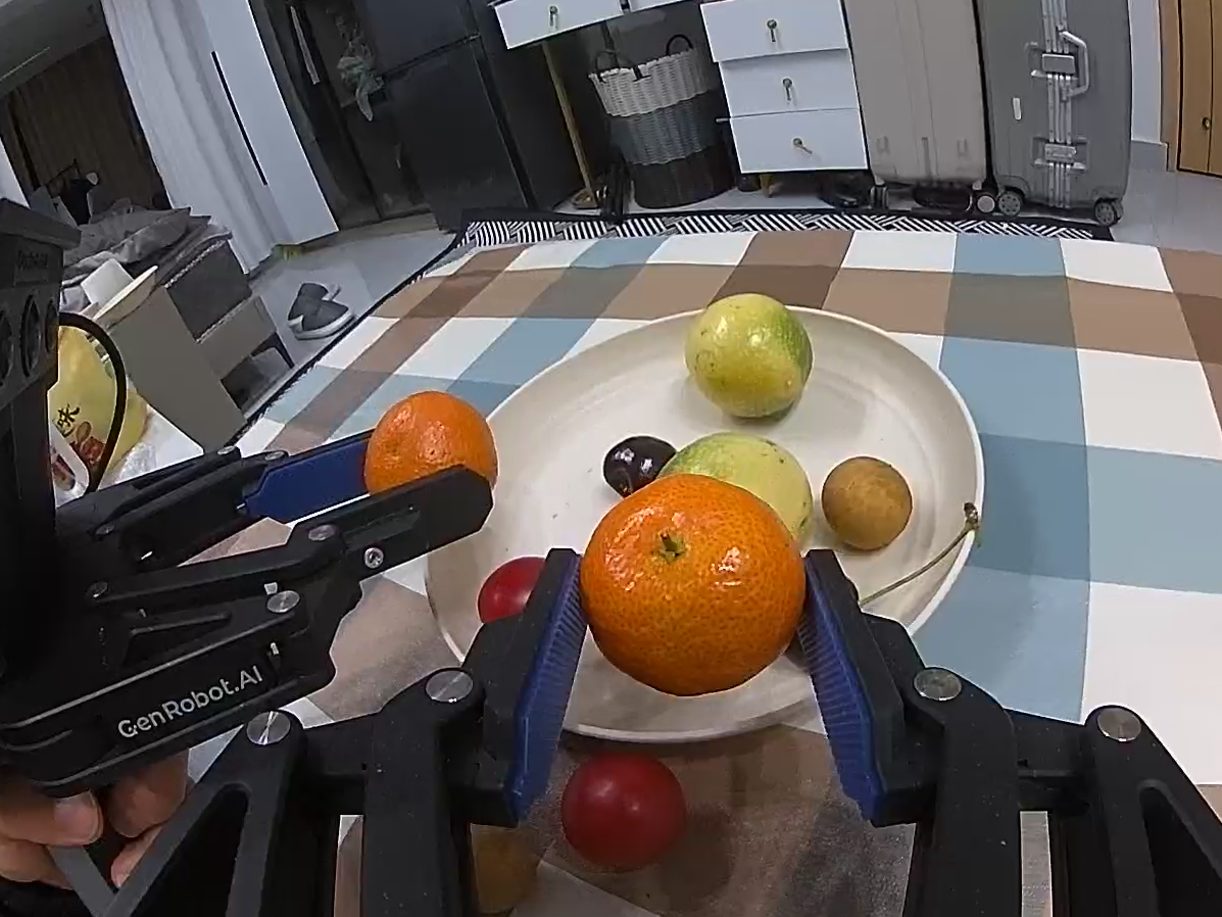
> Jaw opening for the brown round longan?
2.7 cm
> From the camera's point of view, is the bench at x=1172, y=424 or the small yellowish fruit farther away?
the bench
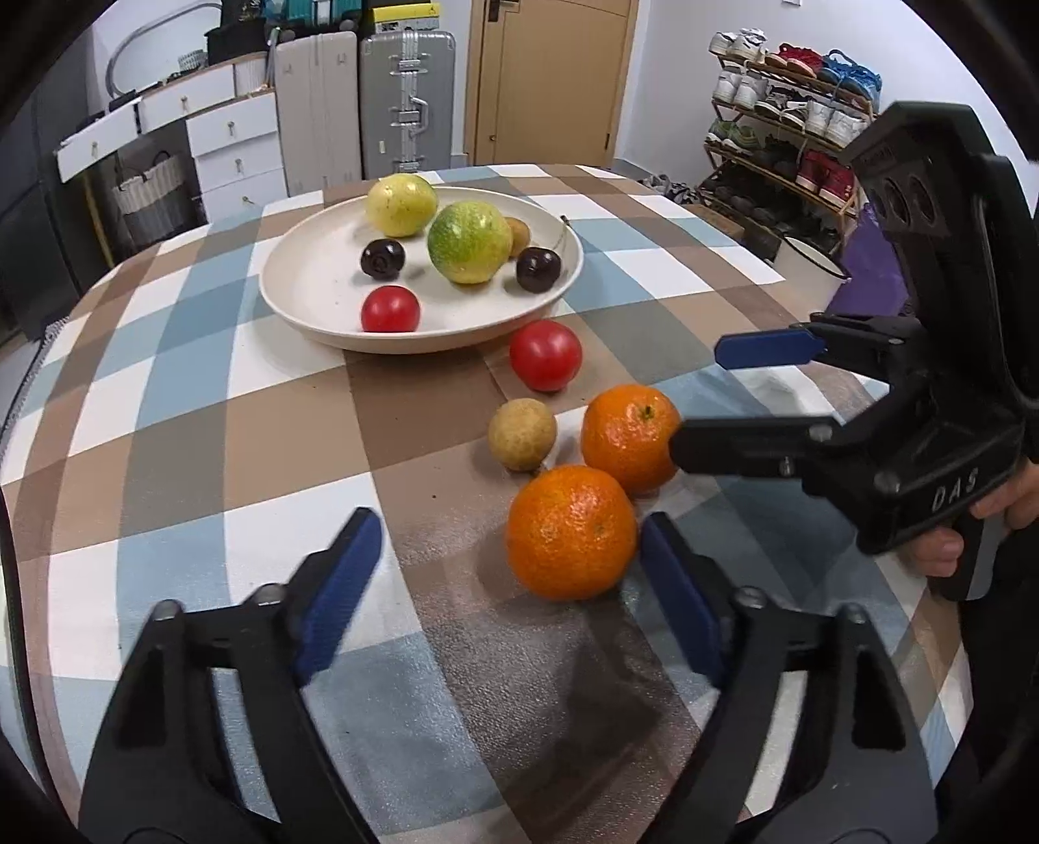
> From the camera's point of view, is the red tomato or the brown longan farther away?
the red tomato
